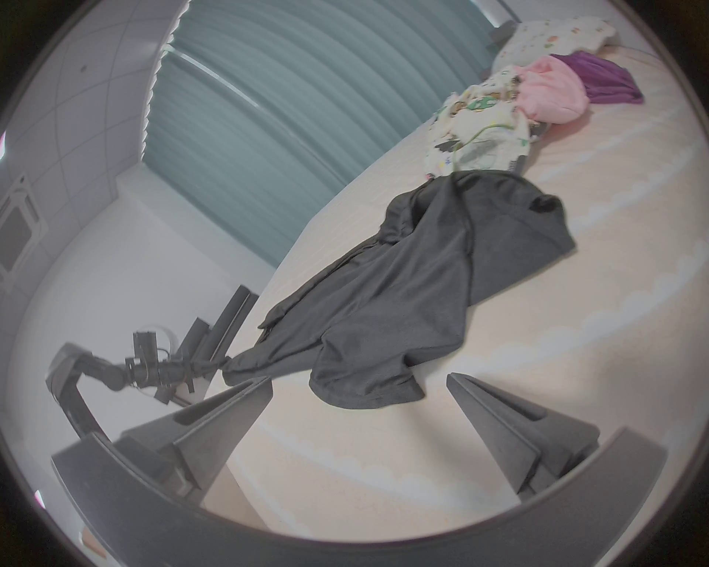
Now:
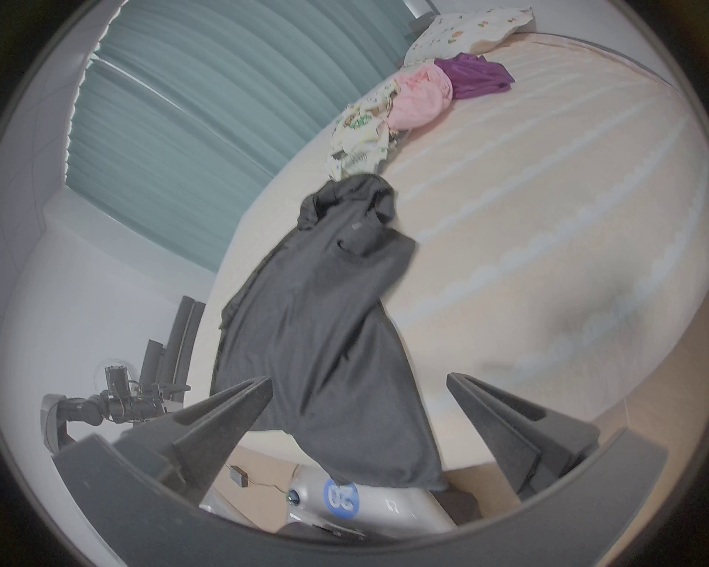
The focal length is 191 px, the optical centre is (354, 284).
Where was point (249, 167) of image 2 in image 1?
[324, 172]
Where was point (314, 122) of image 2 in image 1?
[395, 131]
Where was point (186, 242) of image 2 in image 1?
[253, 235]
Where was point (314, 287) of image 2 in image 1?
[402, 351]
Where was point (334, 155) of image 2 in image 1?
[440, 147]
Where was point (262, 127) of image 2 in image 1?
[341, 132]
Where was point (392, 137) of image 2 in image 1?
[531, 129]
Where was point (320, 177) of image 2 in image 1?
[409, 180]
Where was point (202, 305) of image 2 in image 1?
[255, 297]
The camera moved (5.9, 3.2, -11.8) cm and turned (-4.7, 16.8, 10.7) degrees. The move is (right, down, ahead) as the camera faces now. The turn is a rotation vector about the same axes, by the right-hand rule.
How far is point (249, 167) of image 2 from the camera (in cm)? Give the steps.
In image 1: (324, 172)
Lens distortion: too large to triangulate
Estimated depth ≈ 137.3 cm
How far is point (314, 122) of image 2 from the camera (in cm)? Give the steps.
In image 1: (395, 131)
Lens distortion: too large to triangulate
Estimated depth ≈ 118.4 cm
